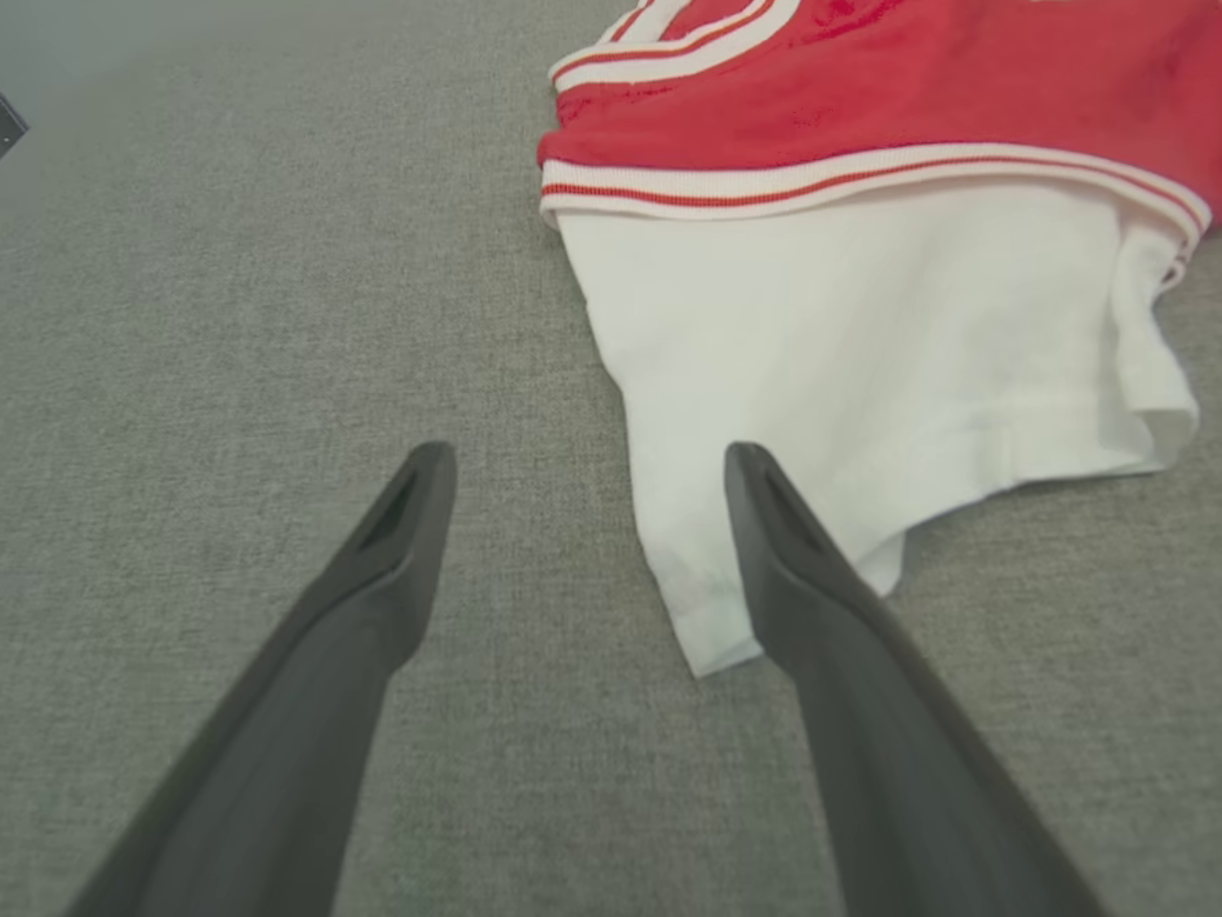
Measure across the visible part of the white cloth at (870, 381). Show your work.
True span: about 10.9 cm
Edge pixels: (629, 444), (1150, 308)
Span in pixels = sqrt((1150 - 629)^2 + (444 - 308)^2) = 538 px
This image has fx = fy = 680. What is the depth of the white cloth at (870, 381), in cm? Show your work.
Distance from the camera = focal length * true span / span in pixels = 680 * 10.9 / 538 = 13.8 cm
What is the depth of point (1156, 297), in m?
0.146
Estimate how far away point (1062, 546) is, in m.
0.128
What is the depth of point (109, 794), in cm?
12.9
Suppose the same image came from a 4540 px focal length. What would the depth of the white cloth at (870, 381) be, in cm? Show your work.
Distance from the camera = focal length * true span / span in pixels = 4540 * 10.9 / 538 = 92.0 cm
